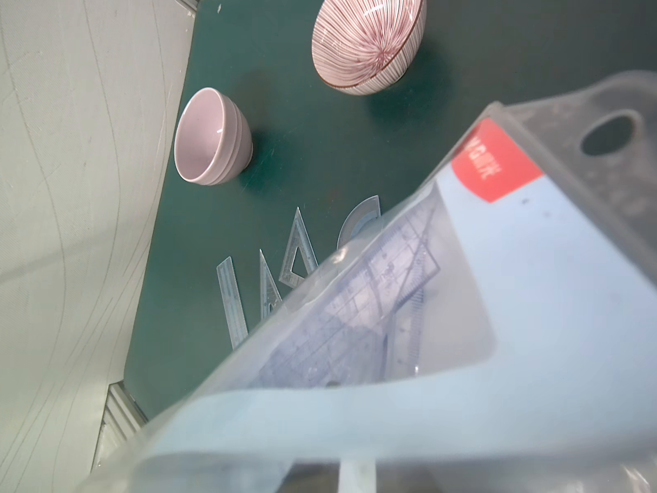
From where the picture was taken, the spot at [293, 168] is about 14 inches away.
Of the two, the spot at [252, 269] and the spot at [123, 95], the farther is the spot at [123, 95].
The photo places the spot at [148, 148] at a depth of 21 inches.
Seen from the camera, the spot at [56, 150] lies at a depth of 18 inches.
The spot at [61, 340] sits 21 inches from the camera.
The spot at [57, 311] is at a depth of 20 inches.
